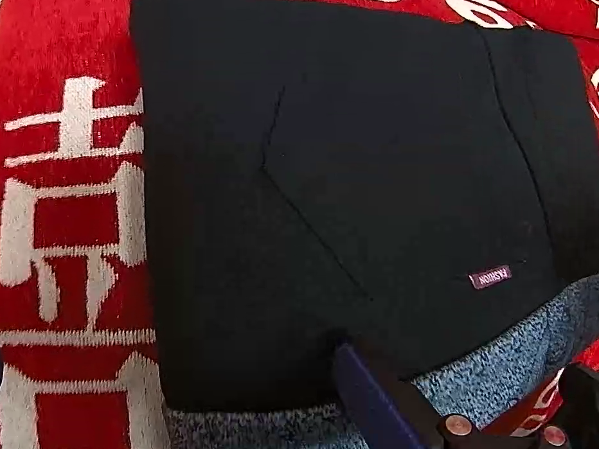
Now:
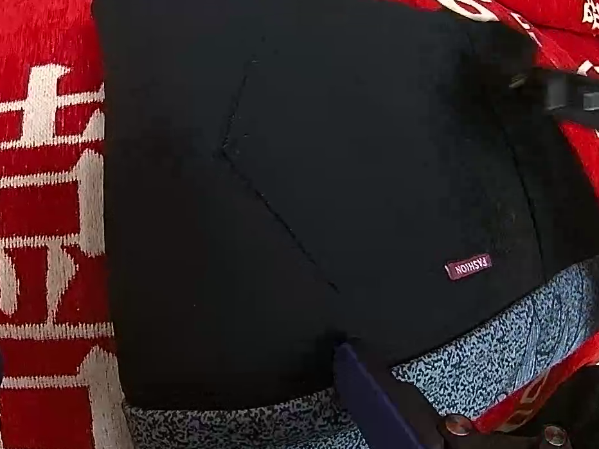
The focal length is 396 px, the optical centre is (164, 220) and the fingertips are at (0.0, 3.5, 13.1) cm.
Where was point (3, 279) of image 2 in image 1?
[43, 287]
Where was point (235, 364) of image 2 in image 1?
[272, 366]
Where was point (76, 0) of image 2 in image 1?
[107, 13]
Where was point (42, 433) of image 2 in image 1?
[80, 437]
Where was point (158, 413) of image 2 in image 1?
[199, 416]
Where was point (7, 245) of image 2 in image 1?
[47, 254]
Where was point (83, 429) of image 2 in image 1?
[120, 432]
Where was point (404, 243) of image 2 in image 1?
[427, 250]
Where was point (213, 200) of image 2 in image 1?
[250, 212]
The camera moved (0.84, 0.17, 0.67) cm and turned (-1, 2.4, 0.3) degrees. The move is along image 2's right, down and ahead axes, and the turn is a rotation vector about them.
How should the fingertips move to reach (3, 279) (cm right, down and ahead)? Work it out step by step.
In image 1: (43, 287)
Lens distortion: too large to triangulate
Depth ≈ 15.6 cm
Right of the camera ≈ -6.8 cm
Down from the camera ≈ 2.5 cm
Offset = (right, down, depth) − fingertips = (-6.8, 2.5, 15.6) − (0.0, 3.5, 13.1) = (-6.8, -1.0, 2.5) cm
If I closed now, would that point be between the fingertips? no
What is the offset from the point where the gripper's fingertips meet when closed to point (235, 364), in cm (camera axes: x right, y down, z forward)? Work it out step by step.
In image 1: (272, 366)
Lens distortion: too large to triangulate
Depth ≈ 11.6 cm
Right of the camera ≈ 2.2 cm
Down from the camera ≈ 4.5 cm
Offset = (right, down, depth) − fingertips = (2.2, 4.5, 11.6) − (0.0, 3.5, 13.1) = (2.2, 1.0, -1.5) cm
If I closed now, would that point be between the fingertips? maybe
